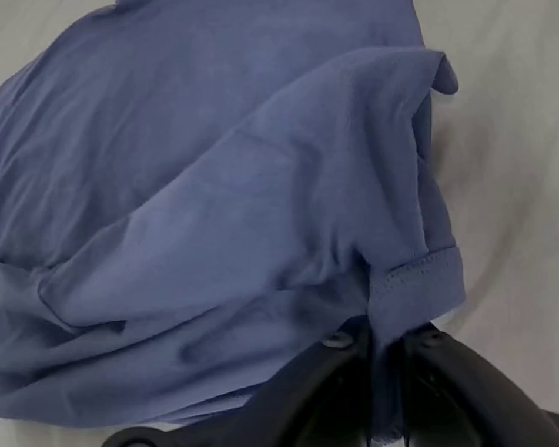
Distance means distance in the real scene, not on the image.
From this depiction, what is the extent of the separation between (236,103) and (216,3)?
92mm

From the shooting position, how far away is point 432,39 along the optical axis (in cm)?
14.4

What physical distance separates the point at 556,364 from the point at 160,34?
304 millimetres

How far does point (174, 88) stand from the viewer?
0.654 feet

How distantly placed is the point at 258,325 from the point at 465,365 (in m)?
0.099

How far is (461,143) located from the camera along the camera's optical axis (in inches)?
5.07

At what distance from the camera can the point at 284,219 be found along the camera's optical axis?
0.141m

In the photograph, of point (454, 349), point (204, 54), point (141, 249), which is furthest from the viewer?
point (204, 54)

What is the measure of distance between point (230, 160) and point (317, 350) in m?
0.095

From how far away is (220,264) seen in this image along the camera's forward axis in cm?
15.3

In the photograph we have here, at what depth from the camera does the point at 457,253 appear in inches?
4.41

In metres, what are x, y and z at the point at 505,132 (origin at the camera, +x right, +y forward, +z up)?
(0.100, 0.121, 0.040)

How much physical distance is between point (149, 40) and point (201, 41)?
54 millimetres

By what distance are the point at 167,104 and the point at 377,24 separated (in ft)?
0.443

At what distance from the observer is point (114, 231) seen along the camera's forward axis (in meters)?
0.184

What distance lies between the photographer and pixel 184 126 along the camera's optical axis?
189mm

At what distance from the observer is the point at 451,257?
110 mm

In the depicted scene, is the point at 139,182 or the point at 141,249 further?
the point at 139,182

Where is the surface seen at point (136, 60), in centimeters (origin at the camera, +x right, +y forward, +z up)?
(-11.4, 22.0, 11.1)

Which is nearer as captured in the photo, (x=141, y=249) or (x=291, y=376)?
(x=291, y=376)

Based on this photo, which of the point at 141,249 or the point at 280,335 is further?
the point at 141,249

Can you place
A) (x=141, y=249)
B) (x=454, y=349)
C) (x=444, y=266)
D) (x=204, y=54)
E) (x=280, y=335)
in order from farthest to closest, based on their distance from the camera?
(x=204, y=54), (x=141, y=249), (x=280, y=335), (x=444, y=266), (x=454, y=349)

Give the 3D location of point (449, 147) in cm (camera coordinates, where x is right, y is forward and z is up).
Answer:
(7.4, 13.0, 3.3)
